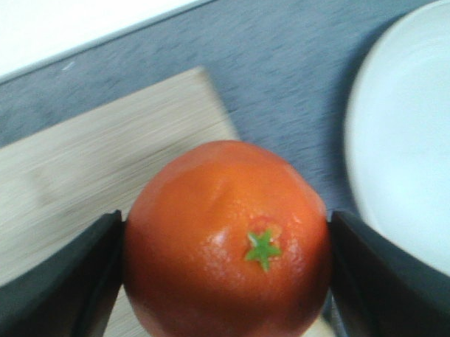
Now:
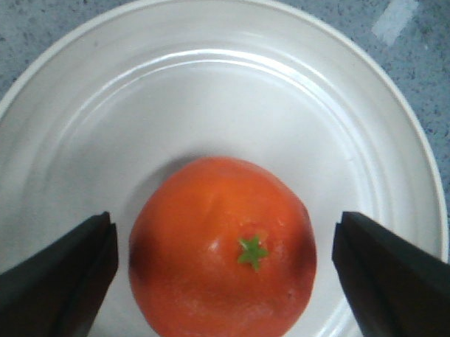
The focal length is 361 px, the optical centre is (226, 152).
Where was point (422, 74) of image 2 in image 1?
out of view
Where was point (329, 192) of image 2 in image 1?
out of view
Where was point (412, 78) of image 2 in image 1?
out of view
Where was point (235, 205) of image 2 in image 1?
moved
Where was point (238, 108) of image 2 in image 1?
out of view
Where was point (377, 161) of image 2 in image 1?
out of view
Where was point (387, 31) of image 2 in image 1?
out of view
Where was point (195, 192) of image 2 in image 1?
moved
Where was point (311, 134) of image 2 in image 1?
out of view
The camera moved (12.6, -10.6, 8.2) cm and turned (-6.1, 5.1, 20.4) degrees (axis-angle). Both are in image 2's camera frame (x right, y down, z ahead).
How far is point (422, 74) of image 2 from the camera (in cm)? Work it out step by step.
Match in image 1: out of view, so can't triangulate
Estimated depth: about 21.0 cm
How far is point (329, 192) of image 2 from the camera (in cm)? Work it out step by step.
Match in image 1: out of view, so can't triangulate
Estimated depth: about 18.4 cm
